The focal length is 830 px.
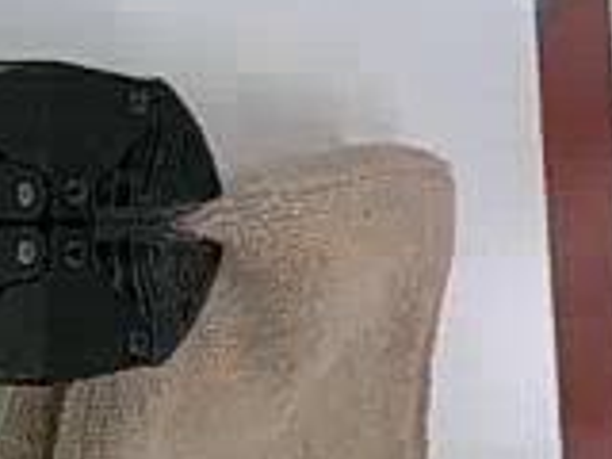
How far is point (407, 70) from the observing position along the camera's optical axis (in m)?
0.376

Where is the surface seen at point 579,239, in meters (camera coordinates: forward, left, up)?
(2.617, -0.897, -0.032)

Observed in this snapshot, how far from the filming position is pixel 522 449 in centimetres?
46.0

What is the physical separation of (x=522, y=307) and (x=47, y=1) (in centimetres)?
30.4

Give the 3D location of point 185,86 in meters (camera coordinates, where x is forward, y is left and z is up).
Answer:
(0.285, 0.037, 0.047)

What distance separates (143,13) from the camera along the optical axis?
27.3 centimetres

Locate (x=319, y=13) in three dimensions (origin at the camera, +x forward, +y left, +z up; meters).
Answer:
(0.331, -0.007, 0.085)

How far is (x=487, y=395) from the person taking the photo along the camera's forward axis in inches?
16.97

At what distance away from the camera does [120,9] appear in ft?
0.875

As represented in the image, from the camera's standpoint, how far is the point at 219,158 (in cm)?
29.6

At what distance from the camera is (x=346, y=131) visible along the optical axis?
34.6cm

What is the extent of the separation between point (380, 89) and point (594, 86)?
102.98 inches

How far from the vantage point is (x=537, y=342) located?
0.472 meters

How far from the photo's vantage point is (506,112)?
445 millimetres
